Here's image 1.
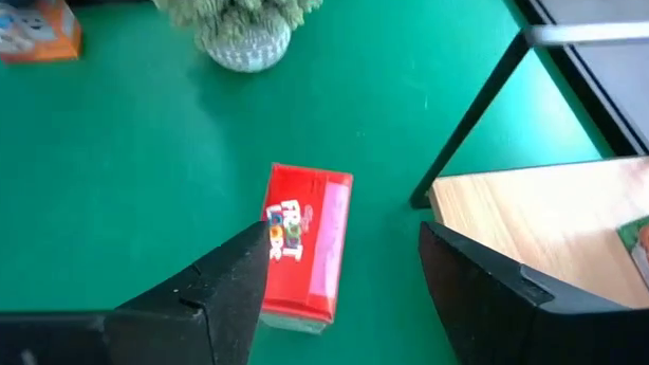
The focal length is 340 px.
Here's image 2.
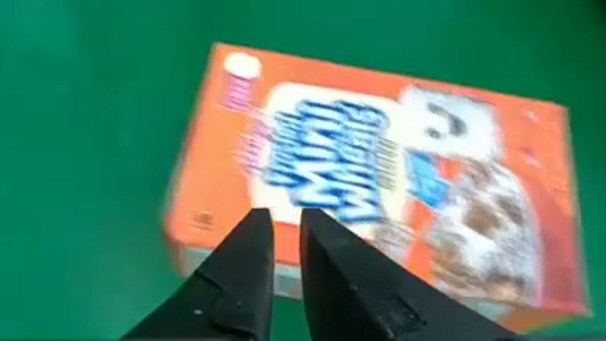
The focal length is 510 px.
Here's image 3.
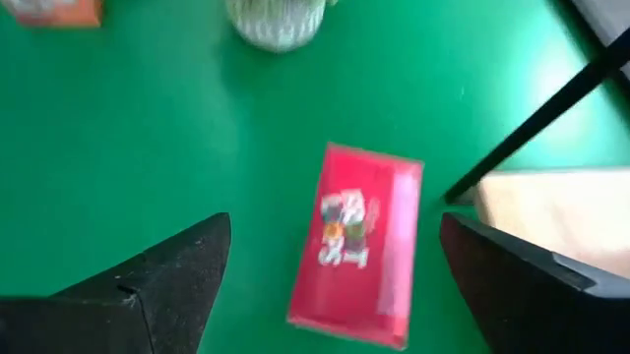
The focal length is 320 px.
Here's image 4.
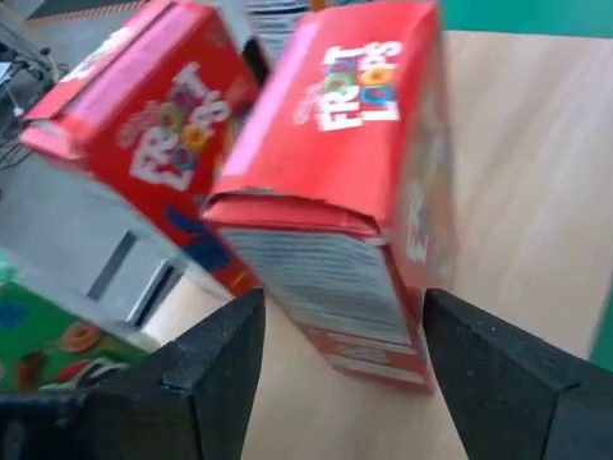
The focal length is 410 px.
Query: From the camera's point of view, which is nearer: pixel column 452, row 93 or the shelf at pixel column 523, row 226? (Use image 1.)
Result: the shelf at pixel column 523, row 226
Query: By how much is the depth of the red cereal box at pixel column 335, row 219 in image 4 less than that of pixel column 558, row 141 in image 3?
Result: 21.2 cm
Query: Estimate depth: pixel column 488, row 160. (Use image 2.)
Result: about 16.9 cm
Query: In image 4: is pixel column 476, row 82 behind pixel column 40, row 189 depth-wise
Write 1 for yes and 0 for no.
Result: 0
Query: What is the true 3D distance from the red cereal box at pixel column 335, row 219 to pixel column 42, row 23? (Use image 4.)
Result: about 420.8 cm
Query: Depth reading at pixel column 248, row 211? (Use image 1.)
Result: about 28.9 cm
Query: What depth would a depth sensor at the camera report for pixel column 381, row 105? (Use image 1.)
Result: about 34.7 cm
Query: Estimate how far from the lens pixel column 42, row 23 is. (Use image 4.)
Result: about 331.1 cm
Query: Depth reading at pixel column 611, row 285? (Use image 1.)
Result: about 23.6 cm
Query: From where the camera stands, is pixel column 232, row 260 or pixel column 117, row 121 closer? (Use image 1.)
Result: pixel column 232, row 260
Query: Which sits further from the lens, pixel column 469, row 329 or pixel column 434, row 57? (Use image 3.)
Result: pixel column 434, row 57
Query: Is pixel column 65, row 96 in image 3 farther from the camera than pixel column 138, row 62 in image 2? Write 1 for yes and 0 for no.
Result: 1
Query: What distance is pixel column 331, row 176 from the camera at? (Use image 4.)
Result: about 8.3 cm
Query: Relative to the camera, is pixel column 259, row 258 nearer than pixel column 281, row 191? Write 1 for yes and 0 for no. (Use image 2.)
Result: 1
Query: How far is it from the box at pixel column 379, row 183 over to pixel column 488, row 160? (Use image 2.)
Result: about 3.7 cm
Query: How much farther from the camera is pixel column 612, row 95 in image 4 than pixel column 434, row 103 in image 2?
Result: 3.8 cm
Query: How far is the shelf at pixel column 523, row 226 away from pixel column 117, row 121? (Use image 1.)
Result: about 35.7 cm
